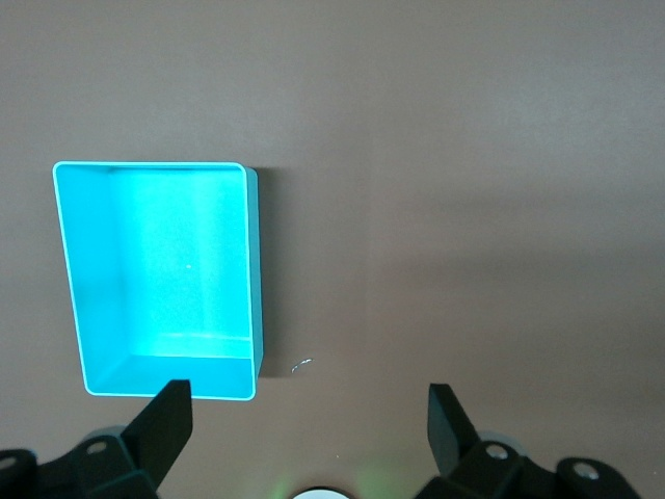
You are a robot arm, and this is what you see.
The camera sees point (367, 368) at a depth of 65.0 centimetres.
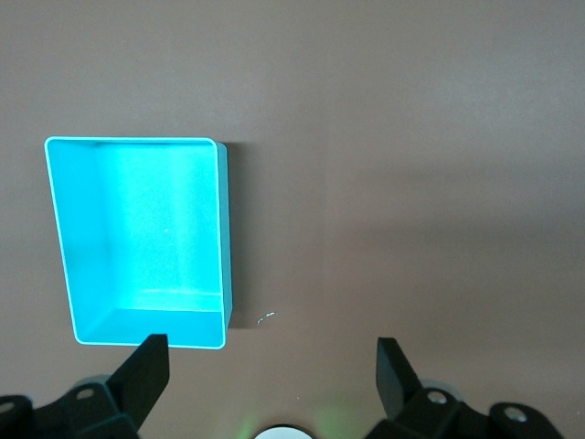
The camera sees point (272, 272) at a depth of 62.6 centimetres.
